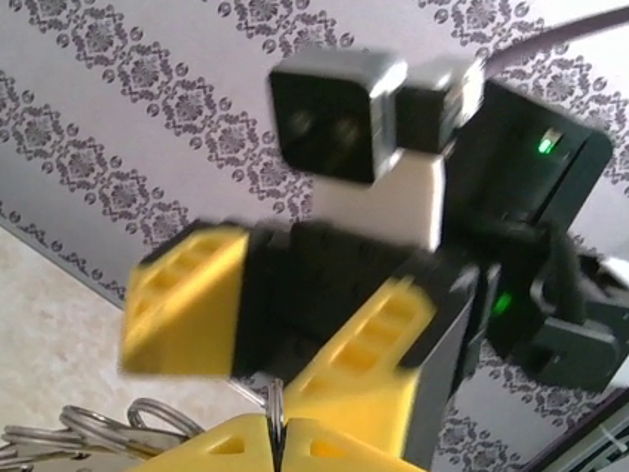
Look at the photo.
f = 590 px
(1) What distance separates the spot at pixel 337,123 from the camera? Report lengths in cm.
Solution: 19.5 cm
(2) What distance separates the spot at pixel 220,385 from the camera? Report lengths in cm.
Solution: 64.6 cm
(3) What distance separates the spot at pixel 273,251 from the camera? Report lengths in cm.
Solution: 22.8 cm
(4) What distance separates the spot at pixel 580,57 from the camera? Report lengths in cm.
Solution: 62.8 cm
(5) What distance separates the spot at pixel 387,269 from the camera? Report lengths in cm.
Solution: 20.5 cm
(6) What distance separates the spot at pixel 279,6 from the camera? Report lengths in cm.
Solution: 60.1 cm
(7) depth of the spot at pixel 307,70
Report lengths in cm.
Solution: 19.2 cm
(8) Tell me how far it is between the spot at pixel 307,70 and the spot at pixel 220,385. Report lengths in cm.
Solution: 51.6 cm
